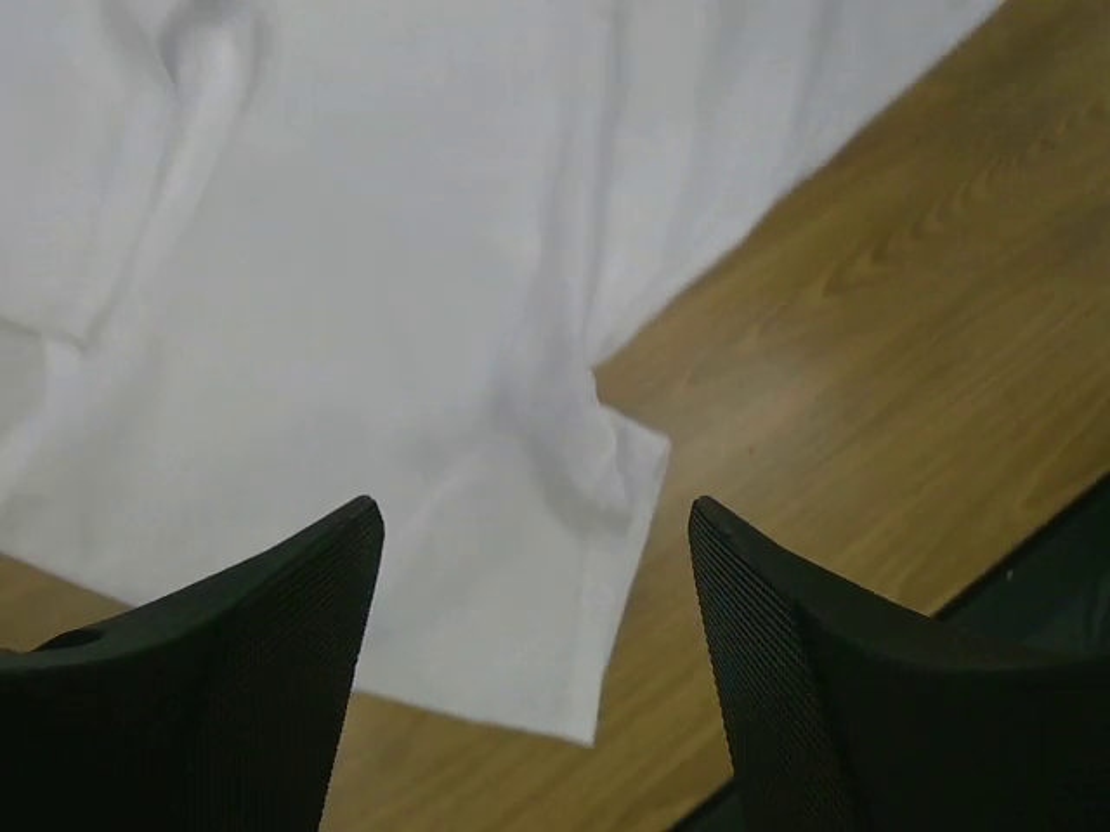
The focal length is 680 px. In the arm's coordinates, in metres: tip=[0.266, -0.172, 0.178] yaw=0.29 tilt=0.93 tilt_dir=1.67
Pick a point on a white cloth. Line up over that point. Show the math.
White cloth: pixel (333, 247)
Spot straight below the gripper: (457, 476)
Gap right in the picture ≈ -0.054 m
Gap up in the picture ≈ 0.099 m
Picture right, in the arm's axes = (cos(yaw), sin(yaw)) = (cos(0.29), sin(0.29)) = (0.958, 0.286)
Picture up, in the arm's axes = (-sin(yaw), cos(yaw)) = (-0.286, 0.958)
Move = gap right × picture right + gap up × picture up = -0.054 × (0.958, 0.286) + 0.099 × (-0.286, 0.958) = (-0.080, 0.079) m
New position = tip + move = (0.266, -0.172) + (-0.080, 0.079) = (0.186, -0.093) m
Distance to move = √((-0.080)² + 0.079²) = 0.112 m
Lined up already (within 0.02 m)? 0.112 ≥ 0.02, so no
